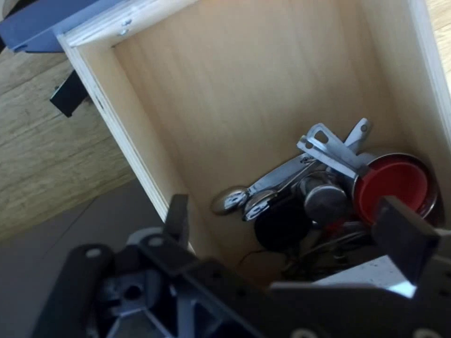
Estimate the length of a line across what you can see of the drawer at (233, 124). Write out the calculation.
Real size ≈ 27.2 cm
Endpoints: (119, 145), (446, 86)
Size in the image = √((446 − 119)² + (145 − 86)²) = 332 px
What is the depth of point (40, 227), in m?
1.196
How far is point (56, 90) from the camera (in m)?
1.064
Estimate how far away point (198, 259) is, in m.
0.099
